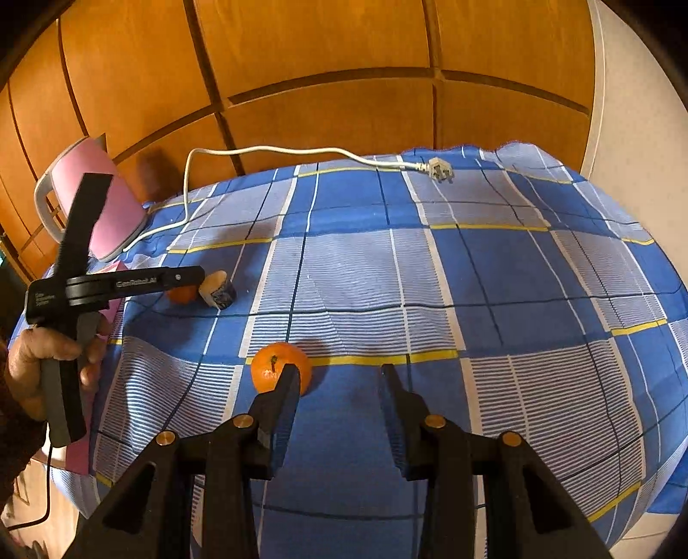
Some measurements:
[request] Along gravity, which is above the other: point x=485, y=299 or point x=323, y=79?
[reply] point x=323, y=79
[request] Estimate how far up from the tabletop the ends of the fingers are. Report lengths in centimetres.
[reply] 5.2
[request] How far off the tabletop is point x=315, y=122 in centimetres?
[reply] 7.3
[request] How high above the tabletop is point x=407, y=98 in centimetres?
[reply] 10.5
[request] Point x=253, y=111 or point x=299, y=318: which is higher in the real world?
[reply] point x=253, y=111
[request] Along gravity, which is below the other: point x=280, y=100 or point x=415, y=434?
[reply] point x=415, y=434
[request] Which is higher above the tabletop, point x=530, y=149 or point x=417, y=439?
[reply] point x=417, y=439
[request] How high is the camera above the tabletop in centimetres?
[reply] 17.4
